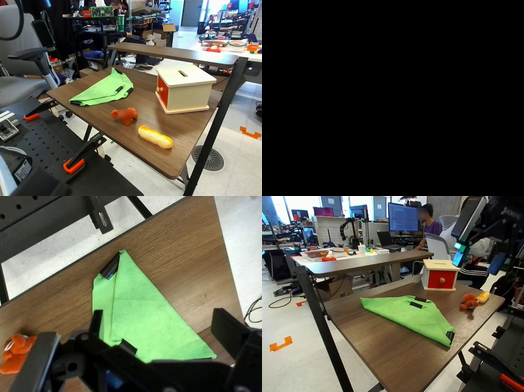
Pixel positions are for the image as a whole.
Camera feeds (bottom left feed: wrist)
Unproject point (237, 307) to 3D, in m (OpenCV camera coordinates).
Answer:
(0.240, 0.029, 0.460)

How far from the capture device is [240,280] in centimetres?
131.1

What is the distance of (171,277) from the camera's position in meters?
0.39

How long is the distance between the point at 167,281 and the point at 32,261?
0.93m

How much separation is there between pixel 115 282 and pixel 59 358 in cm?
25.7

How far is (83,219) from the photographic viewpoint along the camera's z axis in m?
1.03

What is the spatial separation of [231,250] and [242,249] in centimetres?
7.1

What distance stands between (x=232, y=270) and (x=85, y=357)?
1350 mm

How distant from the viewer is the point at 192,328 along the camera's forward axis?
45.5cm

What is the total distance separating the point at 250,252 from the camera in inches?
48.86

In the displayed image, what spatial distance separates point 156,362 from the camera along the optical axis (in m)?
0.10

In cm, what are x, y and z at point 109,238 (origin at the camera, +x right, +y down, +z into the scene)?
(-12.2, -31.0, 110.2)

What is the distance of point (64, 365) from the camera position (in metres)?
0.11

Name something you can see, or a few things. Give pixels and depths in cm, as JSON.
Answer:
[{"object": "towel", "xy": [152, 318], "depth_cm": 40.9}]

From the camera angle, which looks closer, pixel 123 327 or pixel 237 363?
pixel 237 363

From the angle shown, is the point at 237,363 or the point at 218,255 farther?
the point at 218,255

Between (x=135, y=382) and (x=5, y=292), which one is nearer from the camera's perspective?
(x=135, y=382)

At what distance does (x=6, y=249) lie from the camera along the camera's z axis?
11.65 inches
